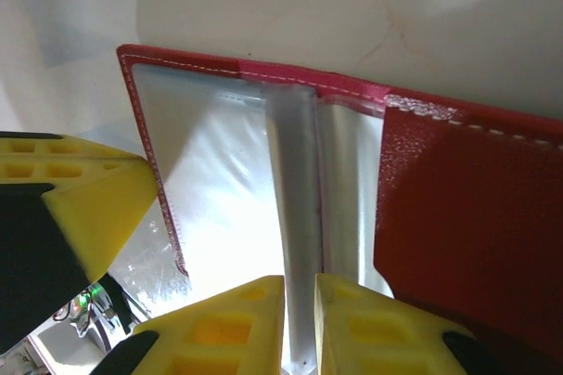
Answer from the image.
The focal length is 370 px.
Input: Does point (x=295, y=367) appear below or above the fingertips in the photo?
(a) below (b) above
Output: a
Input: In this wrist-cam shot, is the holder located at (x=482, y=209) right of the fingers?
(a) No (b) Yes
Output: b
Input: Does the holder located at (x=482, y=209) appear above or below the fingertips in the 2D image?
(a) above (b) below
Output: a
